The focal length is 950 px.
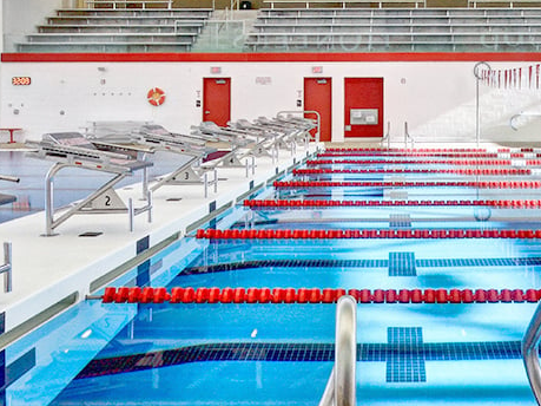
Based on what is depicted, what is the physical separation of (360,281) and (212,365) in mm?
1944

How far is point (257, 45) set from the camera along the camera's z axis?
25.1 meters

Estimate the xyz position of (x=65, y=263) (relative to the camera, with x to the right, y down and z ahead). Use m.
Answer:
(-1.16, 0.35, 5.66)

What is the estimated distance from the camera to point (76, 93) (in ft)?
82.0

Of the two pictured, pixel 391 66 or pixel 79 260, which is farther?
pixel 391 66

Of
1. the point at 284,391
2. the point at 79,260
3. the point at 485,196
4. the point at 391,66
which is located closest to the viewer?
the point at 284,391

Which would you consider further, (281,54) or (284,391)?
(281,54)

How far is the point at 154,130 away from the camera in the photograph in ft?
31.9

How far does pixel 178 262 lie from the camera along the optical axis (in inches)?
274

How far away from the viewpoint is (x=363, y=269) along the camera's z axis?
21.3ft

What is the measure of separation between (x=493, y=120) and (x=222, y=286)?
19.1 meters

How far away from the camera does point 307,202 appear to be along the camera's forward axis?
10.0 meters

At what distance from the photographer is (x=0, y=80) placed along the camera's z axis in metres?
25.1

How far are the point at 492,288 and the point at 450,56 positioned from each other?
63.0 ft

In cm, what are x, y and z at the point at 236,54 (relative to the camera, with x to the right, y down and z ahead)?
(-83, -378, 2473)

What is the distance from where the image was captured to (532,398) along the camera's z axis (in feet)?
12.0

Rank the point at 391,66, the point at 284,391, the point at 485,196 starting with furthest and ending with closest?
the point at 391,66, the point at 485,196, the point at 284,391

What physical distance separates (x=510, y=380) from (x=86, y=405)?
1.75 metres

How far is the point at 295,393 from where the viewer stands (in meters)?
3.90

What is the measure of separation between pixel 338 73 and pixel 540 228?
16886mm

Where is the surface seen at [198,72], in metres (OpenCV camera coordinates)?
(-1.78, -3.32, 24.79)

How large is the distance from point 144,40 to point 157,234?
62.3 feet
